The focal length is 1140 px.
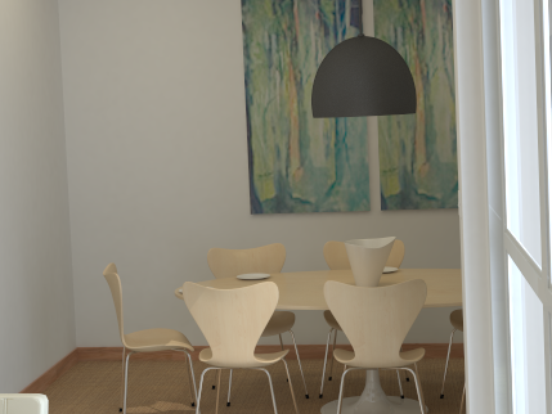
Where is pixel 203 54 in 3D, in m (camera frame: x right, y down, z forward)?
(-0.50, -1.07, 7.91)

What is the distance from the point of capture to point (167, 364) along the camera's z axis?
802 centimetres

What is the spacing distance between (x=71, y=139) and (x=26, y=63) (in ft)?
3.08

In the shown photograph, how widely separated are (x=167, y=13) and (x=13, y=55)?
4.35 feet

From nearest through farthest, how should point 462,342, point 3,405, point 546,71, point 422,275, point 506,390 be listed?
1. point 546,71
2. point 3,405
3. point 506,390
4. point 422,275
5. point 462,342

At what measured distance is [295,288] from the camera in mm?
6615

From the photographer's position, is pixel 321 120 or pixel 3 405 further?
pixel 321 120

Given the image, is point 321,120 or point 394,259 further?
point 321,120

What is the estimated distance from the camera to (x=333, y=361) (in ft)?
26.0

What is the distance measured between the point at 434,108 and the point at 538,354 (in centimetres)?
432

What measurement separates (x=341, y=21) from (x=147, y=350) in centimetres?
276

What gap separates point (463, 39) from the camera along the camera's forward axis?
466 cm

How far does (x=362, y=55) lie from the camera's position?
6271 millimetres

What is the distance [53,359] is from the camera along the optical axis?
767 cm

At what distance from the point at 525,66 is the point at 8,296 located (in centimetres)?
411

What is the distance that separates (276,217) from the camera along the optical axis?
314 inches

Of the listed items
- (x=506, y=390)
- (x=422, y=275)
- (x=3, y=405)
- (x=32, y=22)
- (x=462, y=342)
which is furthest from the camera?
(x=462, y=342)

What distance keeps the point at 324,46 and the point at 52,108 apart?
6.32 ft

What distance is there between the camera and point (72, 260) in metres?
8.17

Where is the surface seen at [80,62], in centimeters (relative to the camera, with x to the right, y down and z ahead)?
(-139, -103, 802)

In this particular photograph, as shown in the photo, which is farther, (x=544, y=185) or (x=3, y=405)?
(x=3, y=405)

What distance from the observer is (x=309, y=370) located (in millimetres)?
7696

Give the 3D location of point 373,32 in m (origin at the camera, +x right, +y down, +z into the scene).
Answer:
(0.66, -1.19, 7.78)
